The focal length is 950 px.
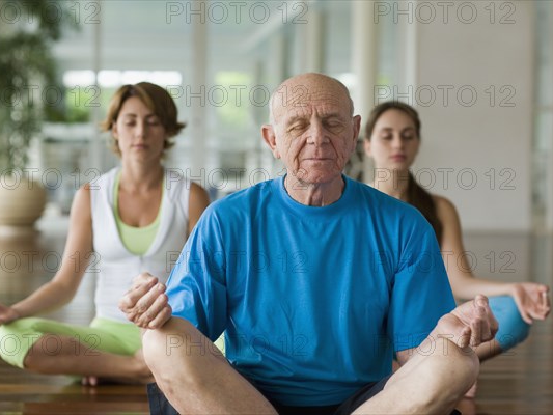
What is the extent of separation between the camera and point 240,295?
212cm

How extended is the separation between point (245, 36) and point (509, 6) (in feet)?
10.2

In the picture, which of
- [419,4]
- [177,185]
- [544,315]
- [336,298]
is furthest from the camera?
[419,4]

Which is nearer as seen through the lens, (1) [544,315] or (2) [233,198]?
(2) [233,198]

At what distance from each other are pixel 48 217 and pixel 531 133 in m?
5.63

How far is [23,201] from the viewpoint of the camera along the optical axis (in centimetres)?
963

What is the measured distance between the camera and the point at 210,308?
2.08m

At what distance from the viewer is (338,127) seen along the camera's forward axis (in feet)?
6.86

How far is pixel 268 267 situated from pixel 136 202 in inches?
57.3

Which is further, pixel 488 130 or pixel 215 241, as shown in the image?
pixel 488 130

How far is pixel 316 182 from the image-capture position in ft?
6.85

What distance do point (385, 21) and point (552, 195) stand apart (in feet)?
9.39

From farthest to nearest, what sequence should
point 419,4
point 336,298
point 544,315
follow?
point 419,4, point 544,315, point 336,298

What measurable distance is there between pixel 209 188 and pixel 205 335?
913cm

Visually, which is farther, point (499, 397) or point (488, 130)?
point (488, 130)

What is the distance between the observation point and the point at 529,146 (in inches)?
428

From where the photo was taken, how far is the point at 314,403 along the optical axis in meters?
2.14

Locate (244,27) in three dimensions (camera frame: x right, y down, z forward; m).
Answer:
(-0.39, -2.17, 11.45)

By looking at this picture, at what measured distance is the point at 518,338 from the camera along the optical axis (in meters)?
3.35

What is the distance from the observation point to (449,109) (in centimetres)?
1088

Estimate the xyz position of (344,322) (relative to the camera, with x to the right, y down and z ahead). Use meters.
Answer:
(0.15, 0.25, 2.08)

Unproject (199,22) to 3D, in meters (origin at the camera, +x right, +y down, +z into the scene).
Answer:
(-0.90, -2.18, 11.20)

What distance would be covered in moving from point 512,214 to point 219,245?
367 inches
